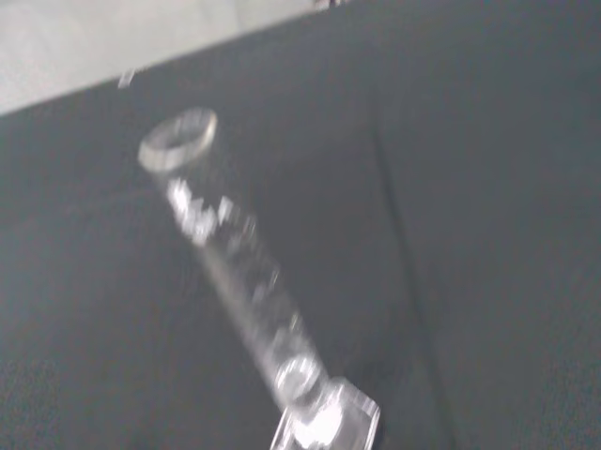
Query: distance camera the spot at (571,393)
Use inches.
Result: That's 12.2 in.
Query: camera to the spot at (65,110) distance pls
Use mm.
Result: Roughly 859 mm.
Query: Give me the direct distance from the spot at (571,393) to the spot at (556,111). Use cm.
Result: Straight line: 27.4 cm.
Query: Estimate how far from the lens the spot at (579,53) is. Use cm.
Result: Close to 54.9 cm.
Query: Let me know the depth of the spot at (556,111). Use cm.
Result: Roughly 49.5 cm.
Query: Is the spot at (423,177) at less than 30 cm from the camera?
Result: no
